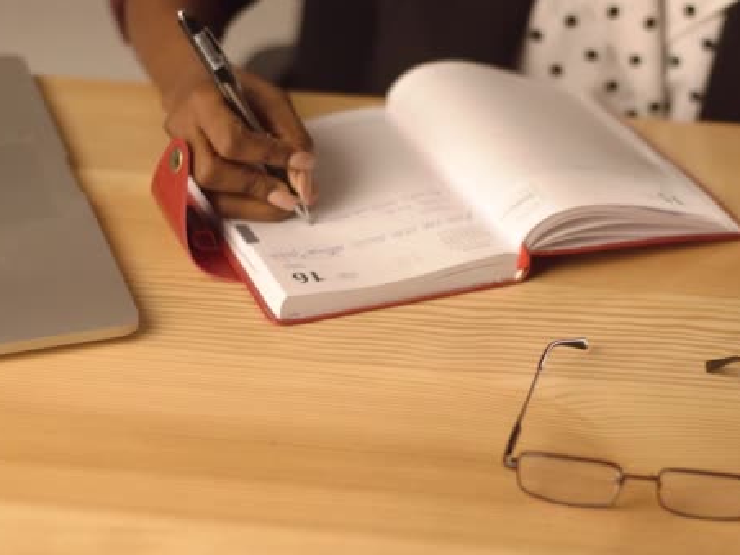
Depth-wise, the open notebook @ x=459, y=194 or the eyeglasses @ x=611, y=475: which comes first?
eyeglasses

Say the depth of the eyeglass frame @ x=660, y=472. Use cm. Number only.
87.2

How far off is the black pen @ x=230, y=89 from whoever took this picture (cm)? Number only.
103.2

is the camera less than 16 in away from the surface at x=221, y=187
No

